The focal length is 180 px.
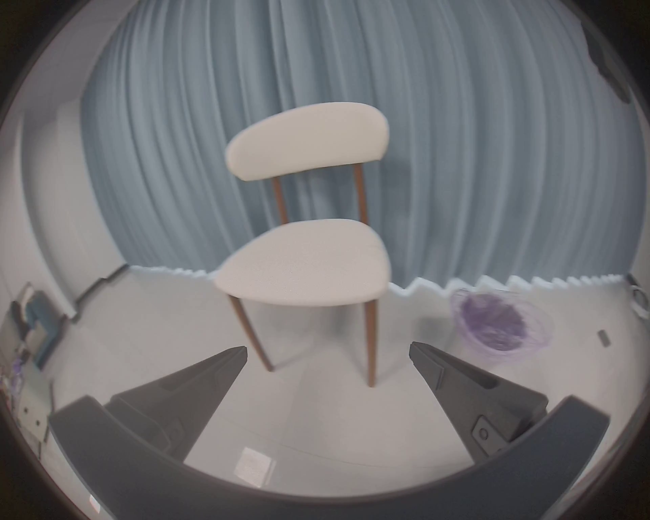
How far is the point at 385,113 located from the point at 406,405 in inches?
39.39

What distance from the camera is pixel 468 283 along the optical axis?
0.751m

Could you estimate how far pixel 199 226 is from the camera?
967mm

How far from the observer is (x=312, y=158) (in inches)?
18.59

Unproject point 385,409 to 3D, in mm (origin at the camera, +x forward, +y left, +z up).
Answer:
(428, -183, -465)

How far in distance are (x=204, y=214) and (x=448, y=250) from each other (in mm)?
1322

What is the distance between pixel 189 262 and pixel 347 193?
4.405 feet

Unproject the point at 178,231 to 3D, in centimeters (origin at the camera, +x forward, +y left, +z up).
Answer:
(103.2, 108.4, 22.0)

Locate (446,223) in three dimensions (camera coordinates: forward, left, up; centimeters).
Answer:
(64.6, -50.9, 15.8)

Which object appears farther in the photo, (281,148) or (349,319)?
(349,319)

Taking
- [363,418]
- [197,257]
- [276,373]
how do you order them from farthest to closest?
[197,257], [276,373], [363,418]

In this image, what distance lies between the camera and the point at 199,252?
1107 millimetres

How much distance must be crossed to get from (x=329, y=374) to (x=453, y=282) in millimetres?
789

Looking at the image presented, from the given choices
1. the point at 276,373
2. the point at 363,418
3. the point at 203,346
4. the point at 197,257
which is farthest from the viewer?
the point at 197,257

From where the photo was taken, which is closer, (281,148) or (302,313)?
(281,148)

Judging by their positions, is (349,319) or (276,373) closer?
(276,373)

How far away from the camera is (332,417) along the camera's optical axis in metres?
0.433

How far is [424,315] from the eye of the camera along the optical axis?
2.308 ft

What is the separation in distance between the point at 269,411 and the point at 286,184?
85.7 centimetres

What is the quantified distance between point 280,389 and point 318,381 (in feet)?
0.463

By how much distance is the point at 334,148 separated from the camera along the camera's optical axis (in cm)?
44.1

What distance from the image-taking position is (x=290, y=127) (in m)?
0.431

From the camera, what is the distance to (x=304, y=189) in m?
0.679
